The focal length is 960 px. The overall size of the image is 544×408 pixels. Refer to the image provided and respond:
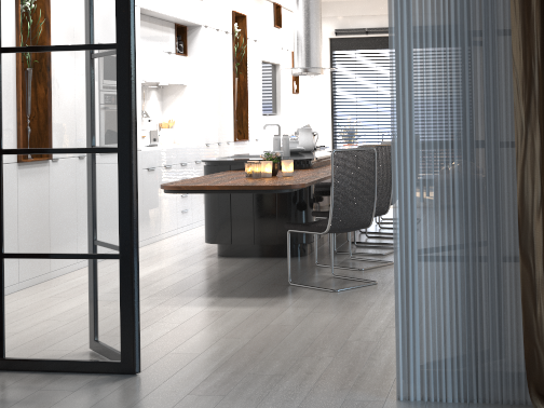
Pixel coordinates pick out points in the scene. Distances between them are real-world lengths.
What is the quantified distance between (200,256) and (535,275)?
5297 mm

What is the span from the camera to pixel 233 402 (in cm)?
433

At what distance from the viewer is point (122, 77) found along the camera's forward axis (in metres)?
4.73

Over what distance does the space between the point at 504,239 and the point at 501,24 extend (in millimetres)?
926

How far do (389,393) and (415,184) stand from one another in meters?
0.96

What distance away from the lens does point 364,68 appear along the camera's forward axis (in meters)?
17.4

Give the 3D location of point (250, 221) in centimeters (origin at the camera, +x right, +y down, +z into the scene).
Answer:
(-18, 15, 857)

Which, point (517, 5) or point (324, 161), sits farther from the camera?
point (324, 161)

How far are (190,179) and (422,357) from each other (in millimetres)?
3450

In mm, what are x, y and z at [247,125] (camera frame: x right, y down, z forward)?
(-337, -1091, 13349)

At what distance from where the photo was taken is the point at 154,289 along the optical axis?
7.23 m

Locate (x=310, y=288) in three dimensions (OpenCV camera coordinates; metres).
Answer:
(0.28, 0.61, 7.07)

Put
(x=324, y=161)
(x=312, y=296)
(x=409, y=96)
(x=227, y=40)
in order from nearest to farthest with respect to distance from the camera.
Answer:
1. (x=409, y=96)
2. (x=312, y=296)
3. (x=324, y=161)
4. (x=227, y=40)

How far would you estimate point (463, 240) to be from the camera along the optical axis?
415cm

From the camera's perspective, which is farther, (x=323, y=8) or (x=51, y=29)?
(x=323, y=8)

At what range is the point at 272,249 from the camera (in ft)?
28.5

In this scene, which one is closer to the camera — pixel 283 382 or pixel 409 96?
pixel 409 96

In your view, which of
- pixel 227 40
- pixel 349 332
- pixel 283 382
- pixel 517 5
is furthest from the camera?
pixel 227 40

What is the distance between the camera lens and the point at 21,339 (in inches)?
197

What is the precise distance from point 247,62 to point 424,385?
9.63m

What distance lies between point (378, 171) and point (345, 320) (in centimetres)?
223

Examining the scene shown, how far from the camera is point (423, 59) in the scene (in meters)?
4.10

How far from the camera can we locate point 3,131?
492cm
